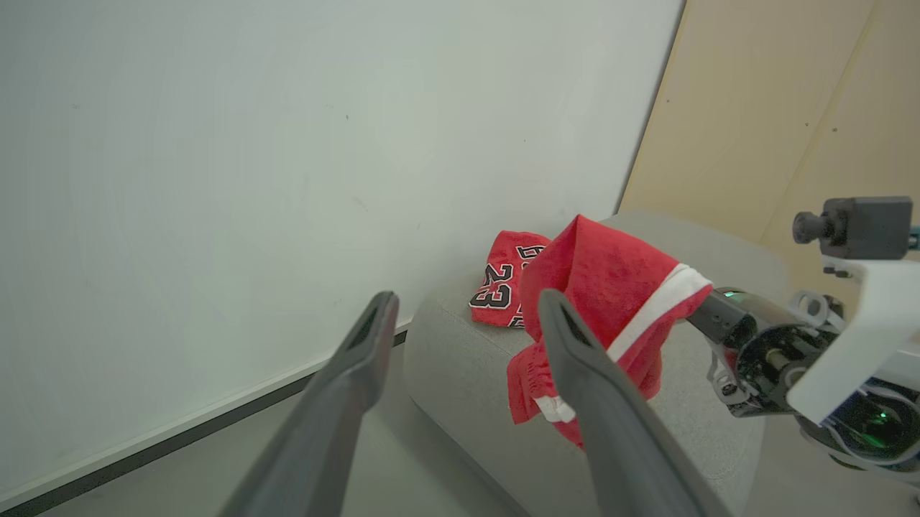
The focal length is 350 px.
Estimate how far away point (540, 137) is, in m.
1.088
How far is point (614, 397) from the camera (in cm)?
7.0
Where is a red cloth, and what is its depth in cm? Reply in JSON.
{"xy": [519, 246], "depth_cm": 60.4}
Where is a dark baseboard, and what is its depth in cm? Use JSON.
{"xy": [113, 471], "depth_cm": 58.0}
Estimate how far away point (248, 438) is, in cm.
70.0
